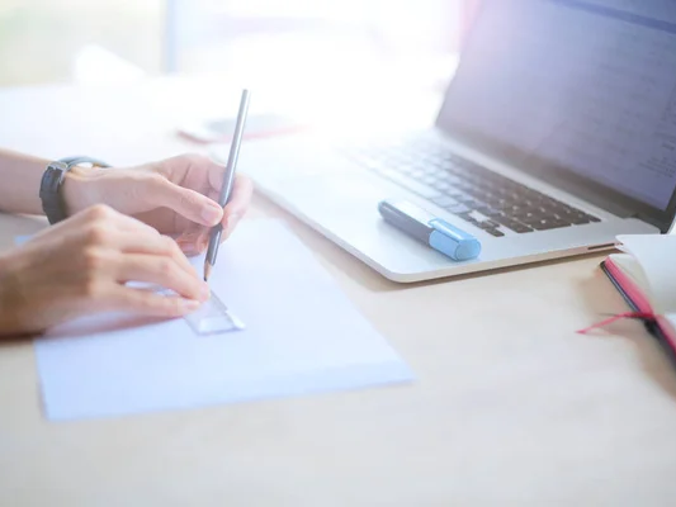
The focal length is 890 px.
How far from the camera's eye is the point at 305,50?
8.90ft

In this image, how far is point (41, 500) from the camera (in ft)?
1.66

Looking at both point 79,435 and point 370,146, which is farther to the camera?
point 370,146

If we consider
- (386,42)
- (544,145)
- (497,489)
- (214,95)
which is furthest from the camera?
(386,42)

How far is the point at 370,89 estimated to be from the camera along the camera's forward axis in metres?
1.55

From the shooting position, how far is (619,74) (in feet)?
3.39

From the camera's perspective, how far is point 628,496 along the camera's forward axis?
0.55 meters

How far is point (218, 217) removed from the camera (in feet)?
2.68

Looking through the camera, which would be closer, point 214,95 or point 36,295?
point 36,295

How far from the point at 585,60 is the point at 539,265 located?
33 centimetres

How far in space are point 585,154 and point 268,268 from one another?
0.45 metres

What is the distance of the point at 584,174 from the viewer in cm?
105

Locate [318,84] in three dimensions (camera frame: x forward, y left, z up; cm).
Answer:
(156, 3, 30)

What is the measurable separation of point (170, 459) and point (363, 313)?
25cm

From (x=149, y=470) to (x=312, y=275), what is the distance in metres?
0.31

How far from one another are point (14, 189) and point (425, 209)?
434 millimetres

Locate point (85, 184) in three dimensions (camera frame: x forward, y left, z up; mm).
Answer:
(887, 253, 69)

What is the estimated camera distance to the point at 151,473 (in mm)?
536

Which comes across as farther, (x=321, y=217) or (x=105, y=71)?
(x=105, y=71)

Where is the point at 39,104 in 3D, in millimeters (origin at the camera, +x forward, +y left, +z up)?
(1303, 438, 219)

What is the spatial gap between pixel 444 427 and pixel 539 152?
1.95 ft

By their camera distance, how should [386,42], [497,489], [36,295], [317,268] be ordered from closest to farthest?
[497,489], [36,295], [317,268], [386,42]

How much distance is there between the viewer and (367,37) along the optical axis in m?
2.39
